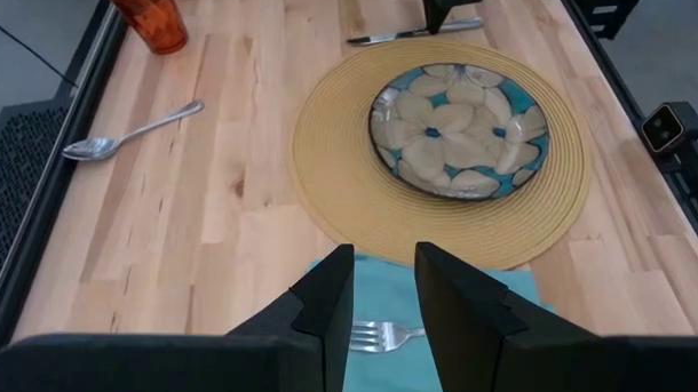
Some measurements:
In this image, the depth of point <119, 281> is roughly forty centimetres.
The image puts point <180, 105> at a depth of fifty-three centimetres.
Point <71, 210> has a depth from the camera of forty-five centimetres.
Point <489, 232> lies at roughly forty centimetres from the camera.
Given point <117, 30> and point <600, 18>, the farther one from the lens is point <600, 18>.
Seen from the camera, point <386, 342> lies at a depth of thirty-four centimetres.
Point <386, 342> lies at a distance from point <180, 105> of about forty-three centimetres.
